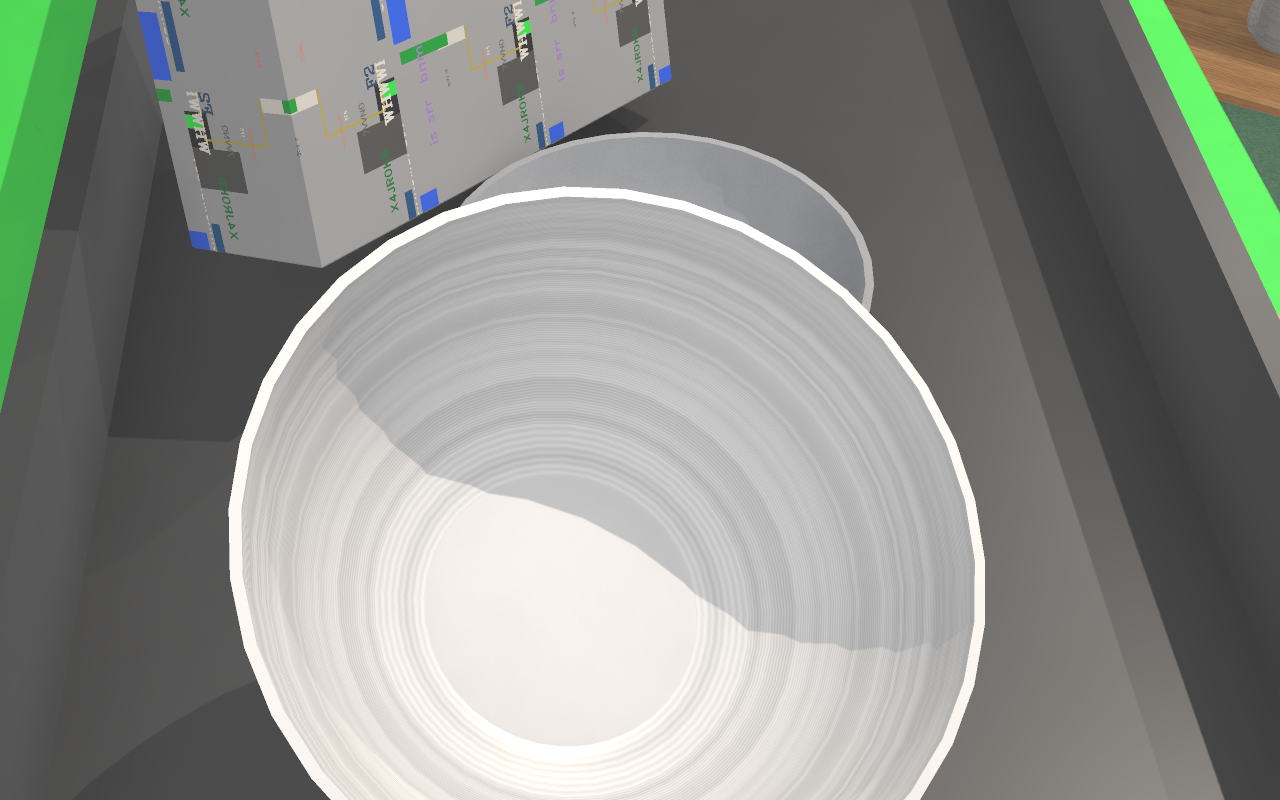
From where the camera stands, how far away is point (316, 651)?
1.596 feet

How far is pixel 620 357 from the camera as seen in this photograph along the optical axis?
0.544 metres

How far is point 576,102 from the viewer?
71.5 cm

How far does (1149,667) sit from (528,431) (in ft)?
0.695

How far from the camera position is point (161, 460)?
2.079 feet

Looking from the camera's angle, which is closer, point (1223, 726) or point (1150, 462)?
point (1223, 726)

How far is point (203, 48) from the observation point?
23.55 inches

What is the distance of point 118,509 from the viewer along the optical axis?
0.617m

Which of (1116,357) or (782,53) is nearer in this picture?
(1116,357)

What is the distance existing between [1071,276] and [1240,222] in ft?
0.286

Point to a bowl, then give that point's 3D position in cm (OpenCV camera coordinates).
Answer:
(603, 520), at (-1.1, 3.6, 54.6)

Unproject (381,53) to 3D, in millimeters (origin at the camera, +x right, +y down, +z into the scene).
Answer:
(-87, -117, 619)

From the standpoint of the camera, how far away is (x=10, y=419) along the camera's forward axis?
0.546 metres

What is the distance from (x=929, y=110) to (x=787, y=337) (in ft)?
0.954

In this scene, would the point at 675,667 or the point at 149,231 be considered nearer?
the point at 675,667

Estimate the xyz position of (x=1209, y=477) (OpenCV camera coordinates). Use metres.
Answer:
(0.194, 0.026, 0.626)

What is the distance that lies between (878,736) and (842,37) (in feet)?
1.363

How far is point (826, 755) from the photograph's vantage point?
505mm
